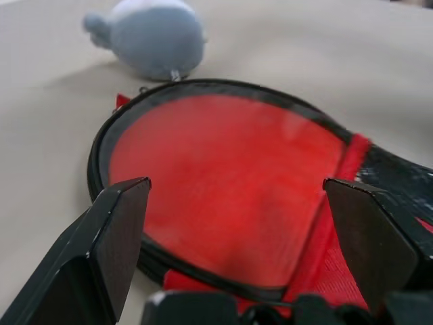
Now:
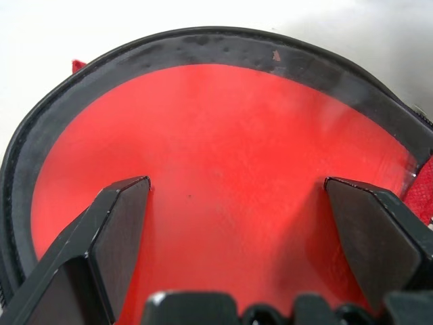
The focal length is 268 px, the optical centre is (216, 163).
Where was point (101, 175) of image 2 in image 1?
[160, 161]
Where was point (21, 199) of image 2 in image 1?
[112, 174]
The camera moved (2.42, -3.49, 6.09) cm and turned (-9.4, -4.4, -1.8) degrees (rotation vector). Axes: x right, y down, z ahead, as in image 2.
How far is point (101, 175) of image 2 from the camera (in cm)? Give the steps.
Match in image 1: (160, 161)
Lens distortion: small
With the camera's turn undone = (160, 161) rotated by (9.4, 4.4, 1.8) degrees = (181, 115)
Disparity in x = 181 - 101 = 80 px
Pixels from centre = 181 - 216 = -35 px
Depth = (focal length * move right - pixels from centre * move ahead) / disparity = (268 * 2.42 - (-35) * 6.09) / 80 = (648.56 - (-213.15)) / 80 = 861.71 / 80 = 10.8 cm
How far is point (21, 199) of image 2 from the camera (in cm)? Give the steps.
Match in image 1: (112, 174)
Lens distortion: small
With the camera's turn undone = (112, 174) rotated by (9.4, 4.4, 1.8) degrees = (135, 127)
Disparity in x = 135 - 21 = 114 px
Pixels from centre = 135 - 216 = -81 px
Depth = (focal length * move right - pixels from centre * move ahead) / disparity = (268 * 2.42 - (-81) * 6.09) / 114 = (648.56 - (-493.29)) / 114 = 1141.85 / 114 = 10.0 cm
